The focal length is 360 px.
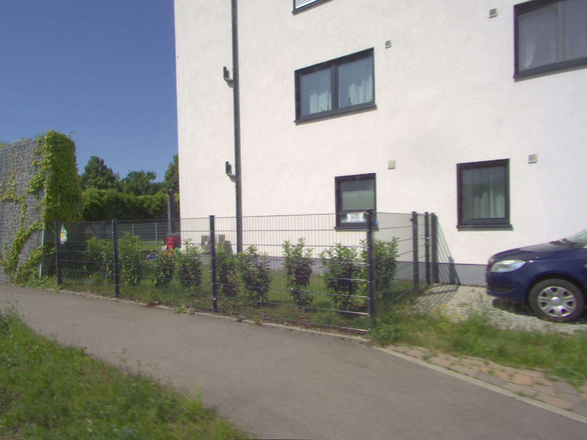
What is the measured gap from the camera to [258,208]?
1051 cm

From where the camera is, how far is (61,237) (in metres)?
7.80

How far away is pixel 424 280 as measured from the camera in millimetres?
6983

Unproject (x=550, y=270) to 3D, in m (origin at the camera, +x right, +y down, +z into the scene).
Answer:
(3.40, 0.64, 4.99)

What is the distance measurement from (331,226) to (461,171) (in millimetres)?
3145

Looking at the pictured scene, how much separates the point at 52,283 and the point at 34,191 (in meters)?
2.49

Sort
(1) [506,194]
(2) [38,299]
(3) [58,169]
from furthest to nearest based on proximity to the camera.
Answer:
(3) [58,169] → (1) [506,194] → (2) [38,299]

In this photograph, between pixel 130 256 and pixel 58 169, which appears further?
pixel 58 169

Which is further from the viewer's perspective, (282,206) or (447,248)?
(282,206)

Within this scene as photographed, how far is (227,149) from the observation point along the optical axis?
433 inches

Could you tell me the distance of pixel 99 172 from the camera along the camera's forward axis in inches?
2167

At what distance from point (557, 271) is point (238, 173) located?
7.95 meters

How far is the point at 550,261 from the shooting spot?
5.07 meters

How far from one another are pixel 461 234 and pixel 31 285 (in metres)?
9.91

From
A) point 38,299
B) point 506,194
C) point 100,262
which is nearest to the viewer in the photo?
point 38,299

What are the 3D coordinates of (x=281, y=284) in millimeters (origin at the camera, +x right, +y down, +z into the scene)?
(-274, 1336, 7758)

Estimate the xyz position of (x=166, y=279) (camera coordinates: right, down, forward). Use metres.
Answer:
(-2.44, 1.09, 6.76)

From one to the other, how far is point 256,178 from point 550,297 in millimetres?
7468

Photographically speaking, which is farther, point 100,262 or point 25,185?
point 25,185

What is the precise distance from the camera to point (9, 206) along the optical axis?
9.43 m

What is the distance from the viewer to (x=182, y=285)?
21.3ft

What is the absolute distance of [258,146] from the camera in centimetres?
1049

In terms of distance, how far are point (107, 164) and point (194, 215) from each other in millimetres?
52439
